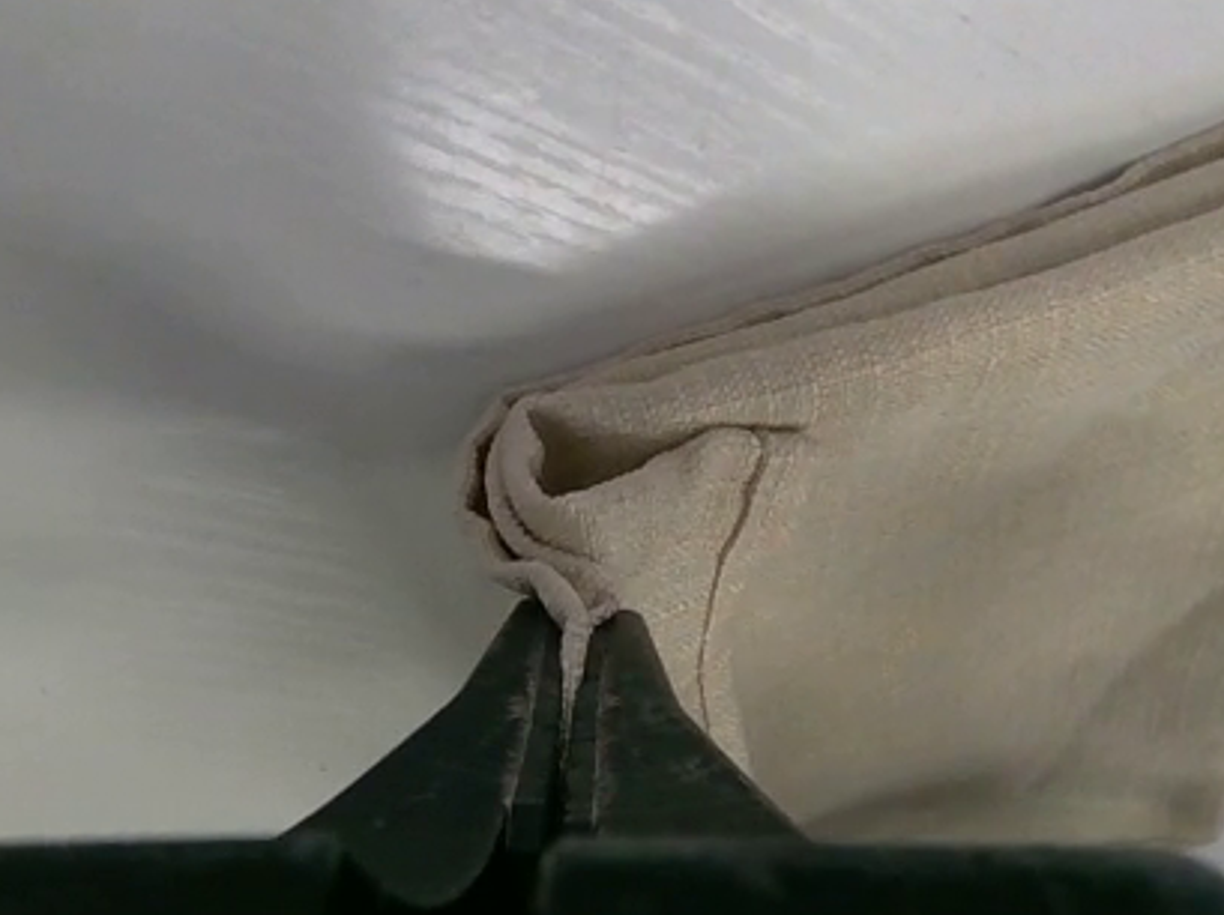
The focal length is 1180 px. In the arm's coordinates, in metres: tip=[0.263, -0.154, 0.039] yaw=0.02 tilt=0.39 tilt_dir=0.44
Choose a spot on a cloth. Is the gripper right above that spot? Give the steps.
Cloth: pixel (968, 524)
Going straight down, the gripper lands at: (512, 476)
Gap right in the image ≈ 0.078 m
Gap up in the image ≈ -0.029 m
Image right, in the arm's axes = (cos(yaw), sin(yaw)) = (cos(0.02), sin(0.02)) = (1.000, 0.020)
Image up, in the arm's axes = (-sin(yaw), cos(yaw)) = (-0.020, 1.000)
Move = gap right × image right + gap up × image up = 0.078 × (1.000, 0.020) + (-0.029) × (-0.020, 1.000) = (0.079, -0.027) m
New position = tip + move = (0.263, -0.154) + (0.079, -0.027) = (0.342, -0.181) m
Length of the move = √(0.079² + (-0.027)²) = 0.083 m
Lined up (within 0.02 m)? 0.083 ≥ 0.02, so no
